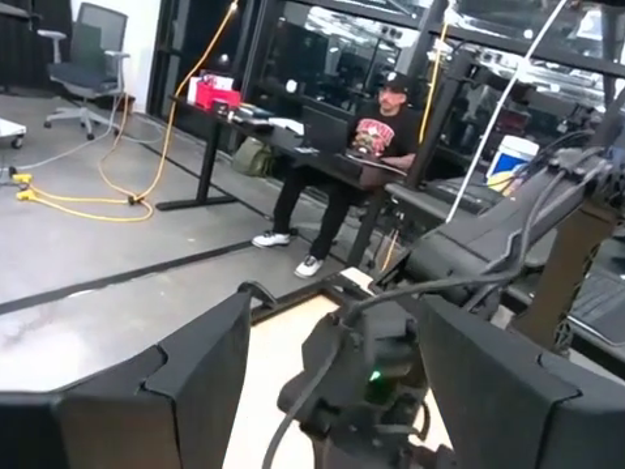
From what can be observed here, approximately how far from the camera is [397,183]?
1288mm

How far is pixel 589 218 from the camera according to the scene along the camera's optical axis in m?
0.487

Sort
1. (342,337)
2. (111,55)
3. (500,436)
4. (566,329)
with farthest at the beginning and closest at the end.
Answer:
(111,55), (566,329), (342,337), (500,436)

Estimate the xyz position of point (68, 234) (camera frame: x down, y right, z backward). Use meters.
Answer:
(0.000, -1.412, -2.363)

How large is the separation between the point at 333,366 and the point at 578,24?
11.733 ft

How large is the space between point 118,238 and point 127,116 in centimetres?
281.7

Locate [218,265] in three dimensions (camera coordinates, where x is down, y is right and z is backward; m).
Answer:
(0.191, -0.578, -2.556)

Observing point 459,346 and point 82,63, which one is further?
point 82,63

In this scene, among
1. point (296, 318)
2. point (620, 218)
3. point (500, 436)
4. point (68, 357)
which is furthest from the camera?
point (68, 357)

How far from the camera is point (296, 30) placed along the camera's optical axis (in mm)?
4053

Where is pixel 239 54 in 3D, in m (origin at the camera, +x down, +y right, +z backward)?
(-1.808, -0.740, -4.208)

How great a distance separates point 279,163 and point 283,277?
1.906 m

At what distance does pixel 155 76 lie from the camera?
5.017 metres

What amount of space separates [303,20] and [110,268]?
9.942 ft

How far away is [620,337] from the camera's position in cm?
92.4

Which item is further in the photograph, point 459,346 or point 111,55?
point 111,55

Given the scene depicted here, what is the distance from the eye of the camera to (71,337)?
5.521 feet

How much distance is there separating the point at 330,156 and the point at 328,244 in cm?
72.0

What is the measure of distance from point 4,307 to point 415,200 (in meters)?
1.727

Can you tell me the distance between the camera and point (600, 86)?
297.7 cm

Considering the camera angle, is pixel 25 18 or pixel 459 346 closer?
pixel 459 346

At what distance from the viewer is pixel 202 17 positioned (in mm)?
4656

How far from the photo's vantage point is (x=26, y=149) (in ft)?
10.600
